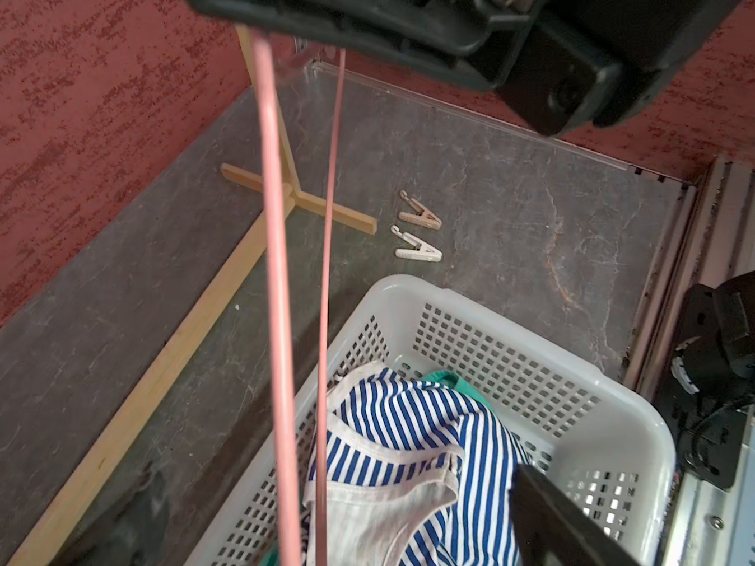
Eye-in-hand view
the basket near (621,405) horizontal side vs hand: right
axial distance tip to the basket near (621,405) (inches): 6.3
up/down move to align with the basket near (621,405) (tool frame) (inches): down: 5.3
